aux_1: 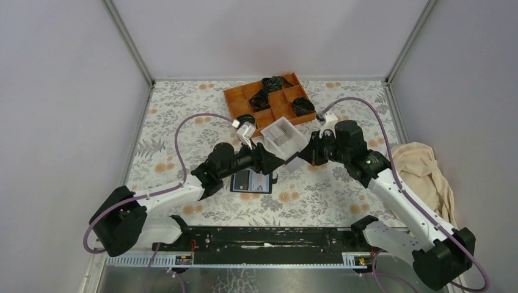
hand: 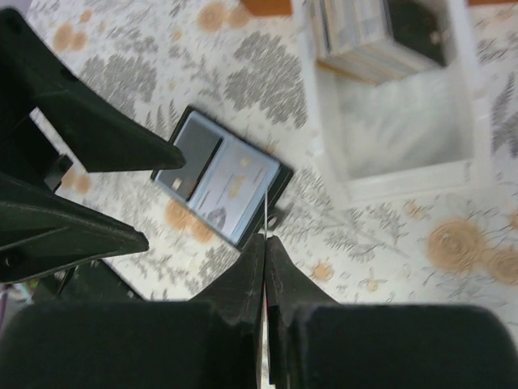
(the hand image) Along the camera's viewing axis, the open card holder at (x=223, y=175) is 15.0 inches out.
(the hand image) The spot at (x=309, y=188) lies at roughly 13.7 inches from the camera.
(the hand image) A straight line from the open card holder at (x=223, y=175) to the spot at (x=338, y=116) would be 5.3 inches long.
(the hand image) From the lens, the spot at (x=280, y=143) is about 14.5 inches away.
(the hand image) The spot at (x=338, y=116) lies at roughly 13.5 inches from the camera.
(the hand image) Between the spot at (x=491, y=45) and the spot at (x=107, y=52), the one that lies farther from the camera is the spot at (x=107, y=52).
